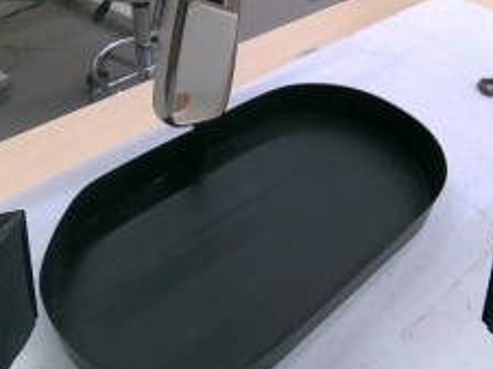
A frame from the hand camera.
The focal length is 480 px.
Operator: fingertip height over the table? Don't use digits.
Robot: six inches
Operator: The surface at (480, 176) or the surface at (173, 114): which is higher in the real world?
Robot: the surface at (173, 114)
